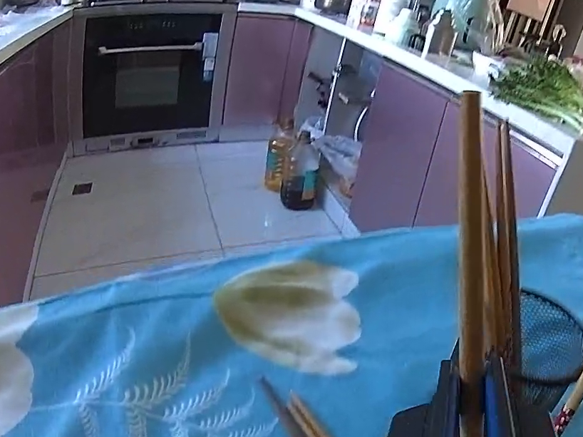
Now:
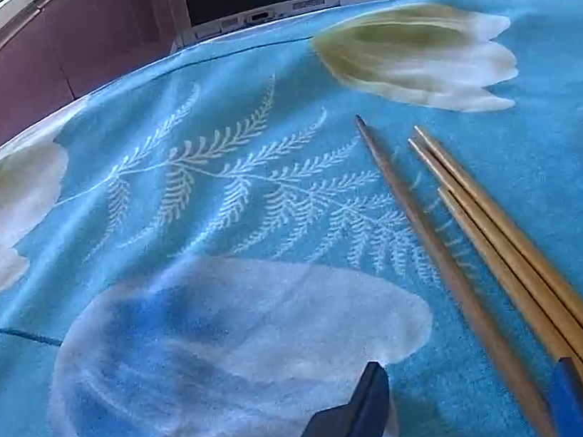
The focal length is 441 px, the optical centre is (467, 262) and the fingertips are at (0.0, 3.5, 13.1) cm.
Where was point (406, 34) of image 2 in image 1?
[281, 295]
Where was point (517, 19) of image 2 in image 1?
[368, 271]
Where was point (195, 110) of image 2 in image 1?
[135, 356]
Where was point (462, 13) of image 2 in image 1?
[324, 269]
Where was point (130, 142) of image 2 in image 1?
[86, 369]
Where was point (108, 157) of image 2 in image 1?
[70, 377]
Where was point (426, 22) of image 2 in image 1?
[296, 282]
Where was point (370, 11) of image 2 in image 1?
[255, 267]
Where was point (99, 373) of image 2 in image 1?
out of view
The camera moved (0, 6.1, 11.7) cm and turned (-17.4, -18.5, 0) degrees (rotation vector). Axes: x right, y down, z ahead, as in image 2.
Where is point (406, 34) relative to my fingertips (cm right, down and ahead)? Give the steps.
In image 1: (281, 295)
Lens distortion: too large to triangulate
Depth ≈ 25.0 cm
Right of the camera ≈ -3.8 cm
Down from the camera ≈ -14.4 cm
Offset = (right, down, depth) - fingertips = (-3.8, -14.4, 25.0) - (0.0, 3.5, 13.1) = (-3.8, -17.9, 11.9) cm
Between the fingers? no
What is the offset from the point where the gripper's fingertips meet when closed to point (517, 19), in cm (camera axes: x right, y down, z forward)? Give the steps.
In image 1: (368, 271)
Lens distortion: too large to triangulate
Depth ≈ 28.0 cm
Right of the camera ≈ 3.6 cm
Down from the camera ≈ -17.4 cm
Offset = (right, down, depth) - fingertips = (3.6, -17.4, 28.0) - (0.0, 3.5, 13.1) = (3.6, -20.9, 14.9) cm
Between the fingers? no
